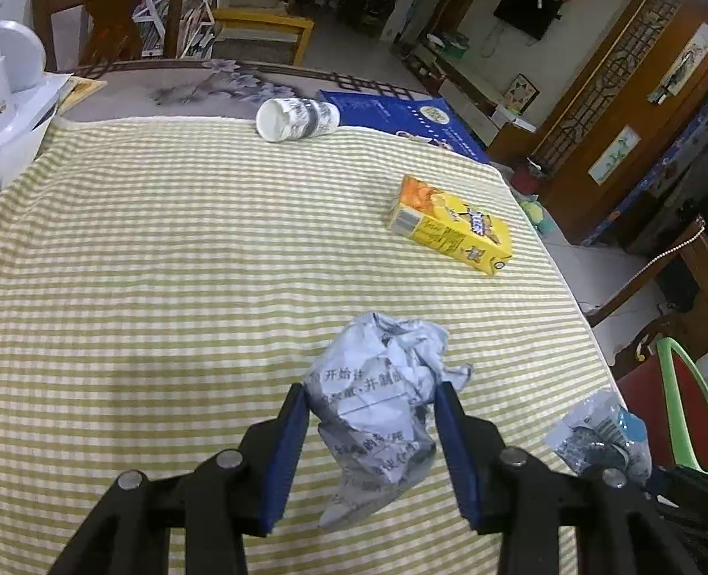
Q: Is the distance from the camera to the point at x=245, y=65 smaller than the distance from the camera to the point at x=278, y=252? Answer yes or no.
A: No
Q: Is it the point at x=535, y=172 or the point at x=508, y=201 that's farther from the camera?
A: The point at x=535, y=172
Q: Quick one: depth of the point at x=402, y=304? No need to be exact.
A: 296mm
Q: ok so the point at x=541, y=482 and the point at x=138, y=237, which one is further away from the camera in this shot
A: The point at x=138, y=237
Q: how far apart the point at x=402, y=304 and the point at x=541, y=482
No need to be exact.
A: 238mm
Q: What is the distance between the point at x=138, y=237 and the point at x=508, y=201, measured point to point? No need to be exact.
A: 478mm
